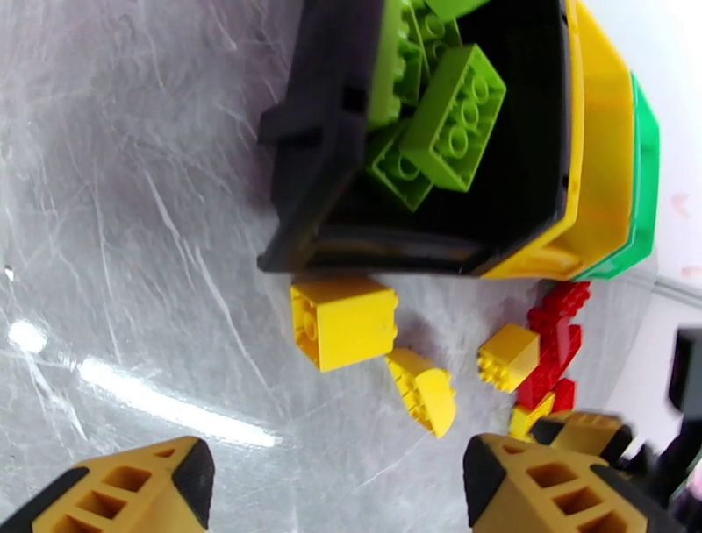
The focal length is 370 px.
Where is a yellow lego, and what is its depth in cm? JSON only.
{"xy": [345, 326], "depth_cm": 15.7}
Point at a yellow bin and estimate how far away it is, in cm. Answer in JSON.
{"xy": [593, 228], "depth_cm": 22.2}
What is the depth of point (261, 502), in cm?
19.9
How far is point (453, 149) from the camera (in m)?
0.149
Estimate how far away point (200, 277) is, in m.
0.153
